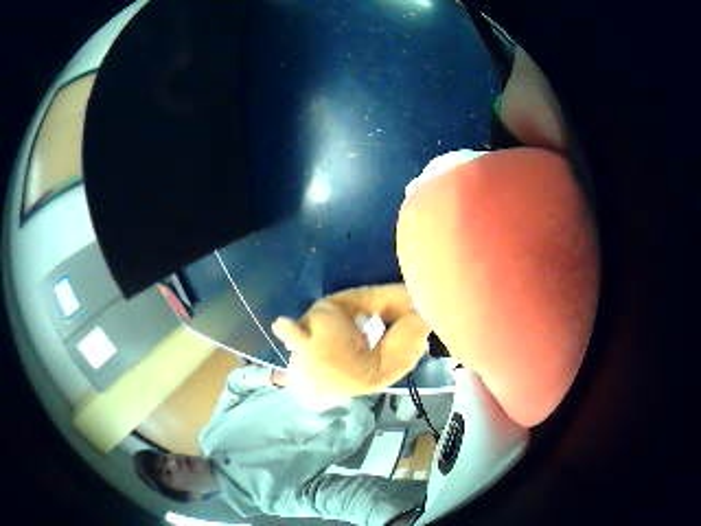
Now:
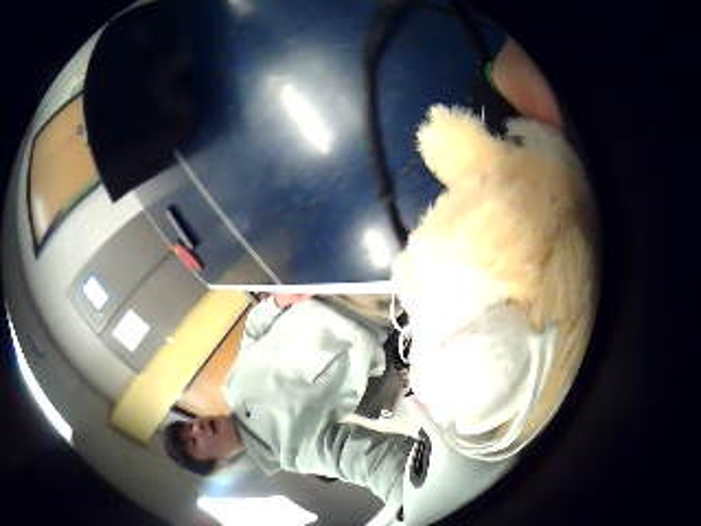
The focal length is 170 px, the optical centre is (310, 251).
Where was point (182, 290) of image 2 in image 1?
[154, 321]
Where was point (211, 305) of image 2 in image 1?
[180, 342]
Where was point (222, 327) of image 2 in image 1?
[188, 366]
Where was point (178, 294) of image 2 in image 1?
[149, 325]
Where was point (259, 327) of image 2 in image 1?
[249, 387]
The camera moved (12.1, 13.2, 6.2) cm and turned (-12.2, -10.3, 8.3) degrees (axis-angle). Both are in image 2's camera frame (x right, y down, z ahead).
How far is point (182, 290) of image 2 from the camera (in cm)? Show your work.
In image 1: (154, 321)
Lens distortion: too large to triangulate
Depth: about 110.1 cm
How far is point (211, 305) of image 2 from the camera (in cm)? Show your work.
In image 1: (180, 342)
Lens distortion: too large to triangulate
Depth: about 127.4 cm
